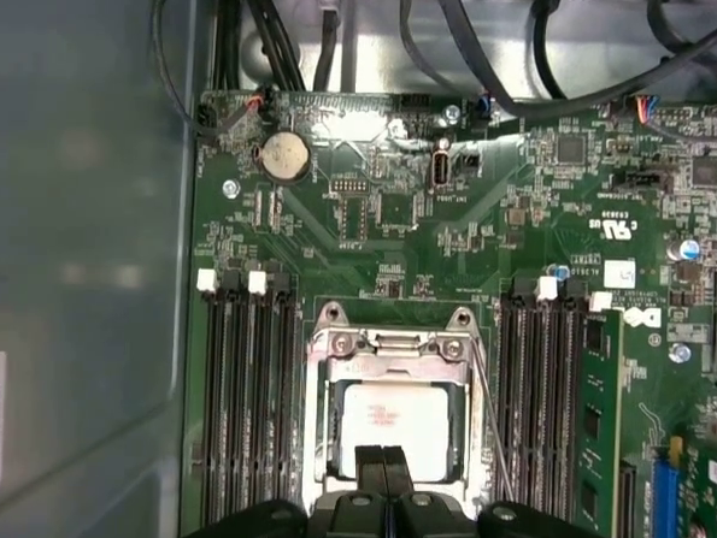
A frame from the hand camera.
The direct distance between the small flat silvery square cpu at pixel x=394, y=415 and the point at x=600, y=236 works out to 116 mm.
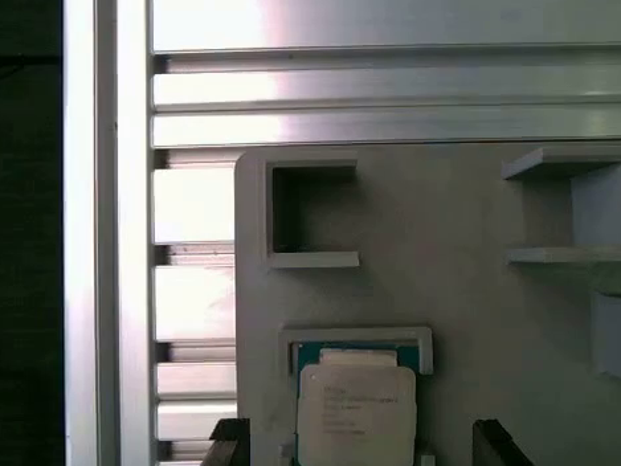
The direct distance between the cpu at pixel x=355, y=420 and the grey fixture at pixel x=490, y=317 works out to 67 mm.
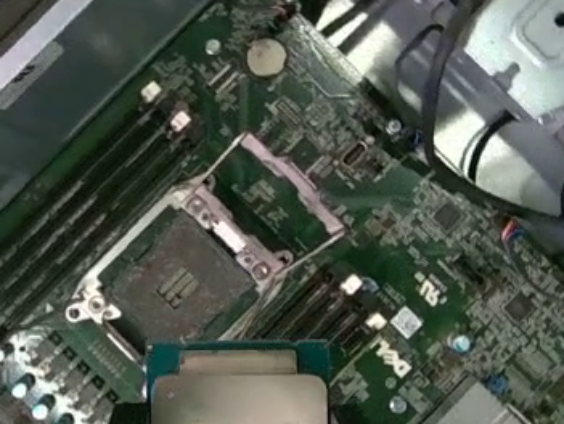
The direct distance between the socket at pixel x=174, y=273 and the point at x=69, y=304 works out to 55 mm.
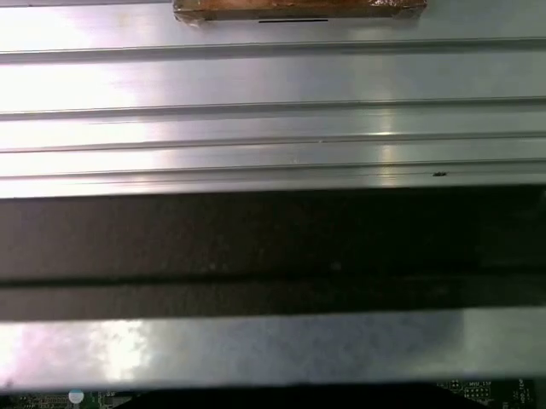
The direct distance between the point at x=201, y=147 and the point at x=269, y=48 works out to 76 mm.
